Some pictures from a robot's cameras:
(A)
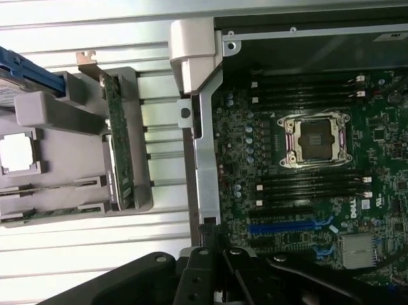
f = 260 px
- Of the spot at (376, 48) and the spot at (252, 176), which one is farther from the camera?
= spot at (252, 176)
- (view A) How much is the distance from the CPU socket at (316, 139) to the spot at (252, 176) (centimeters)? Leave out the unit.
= 10.2
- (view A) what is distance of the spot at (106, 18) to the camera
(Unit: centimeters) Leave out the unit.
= 36.6
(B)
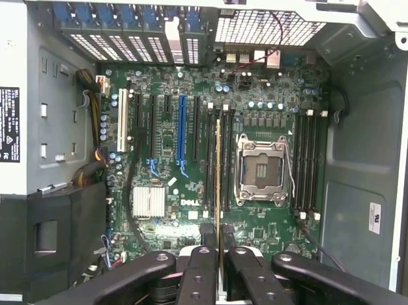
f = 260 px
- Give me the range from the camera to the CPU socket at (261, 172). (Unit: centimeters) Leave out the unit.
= 36.4
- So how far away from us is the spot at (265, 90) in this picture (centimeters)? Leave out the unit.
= 36.2
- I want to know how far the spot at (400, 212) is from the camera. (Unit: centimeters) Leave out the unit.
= 22.1
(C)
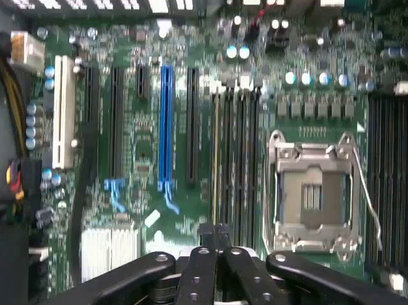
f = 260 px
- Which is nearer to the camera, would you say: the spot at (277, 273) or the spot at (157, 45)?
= spot at (277, 273)
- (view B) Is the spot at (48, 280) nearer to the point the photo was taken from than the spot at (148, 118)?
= Yes
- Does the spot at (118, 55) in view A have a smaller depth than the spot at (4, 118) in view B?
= No
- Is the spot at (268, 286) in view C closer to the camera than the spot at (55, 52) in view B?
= Yes
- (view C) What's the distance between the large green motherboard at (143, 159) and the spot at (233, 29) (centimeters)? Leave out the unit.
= 12.6
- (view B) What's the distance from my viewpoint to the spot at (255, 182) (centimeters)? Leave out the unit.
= 36.4
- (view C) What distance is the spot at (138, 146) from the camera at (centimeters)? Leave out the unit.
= 20.7
